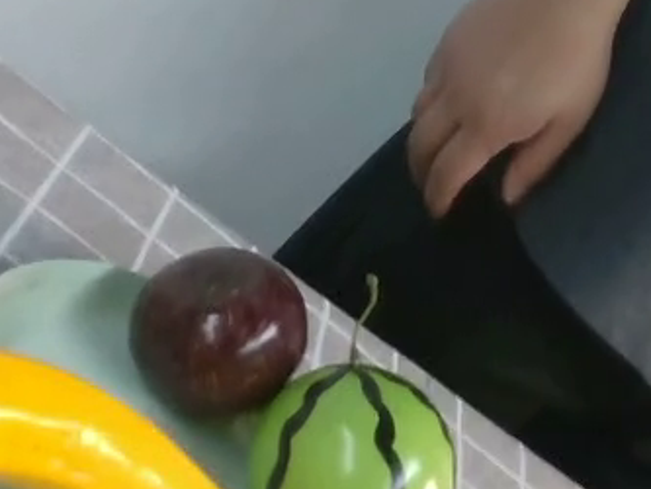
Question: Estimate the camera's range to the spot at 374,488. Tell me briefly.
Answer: Approximately 16.1 inches.

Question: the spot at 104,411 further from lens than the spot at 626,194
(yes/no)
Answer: No

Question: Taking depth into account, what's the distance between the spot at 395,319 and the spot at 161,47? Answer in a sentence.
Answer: They're about 11.7 inches apart.

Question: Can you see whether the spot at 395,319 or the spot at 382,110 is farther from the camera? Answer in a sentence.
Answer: My answer is the spot at 382,110.

